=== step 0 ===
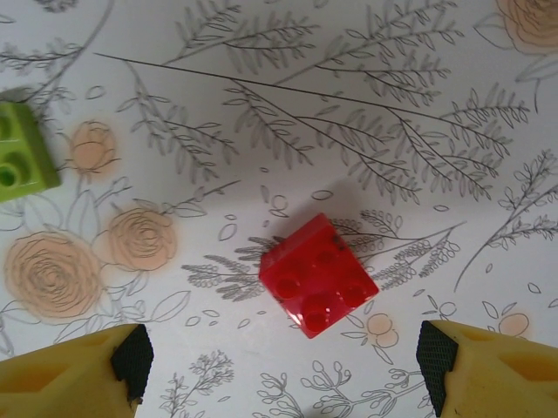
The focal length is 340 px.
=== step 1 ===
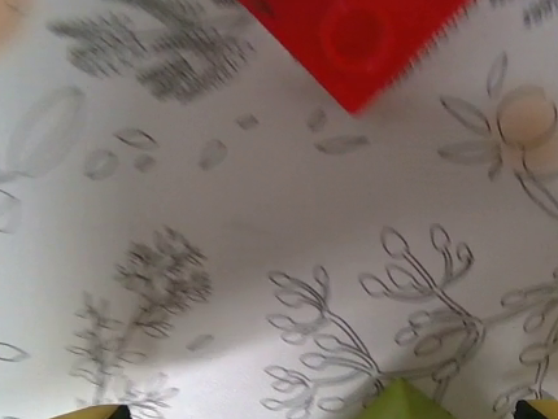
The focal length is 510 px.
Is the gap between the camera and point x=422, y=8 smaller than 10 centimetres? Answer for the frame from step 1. Yes
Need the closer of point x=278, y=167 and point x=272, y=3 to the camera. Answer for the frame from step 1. Point x=272, y=3
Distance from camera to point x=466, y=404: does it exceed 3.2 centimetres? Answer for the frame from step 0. Yes
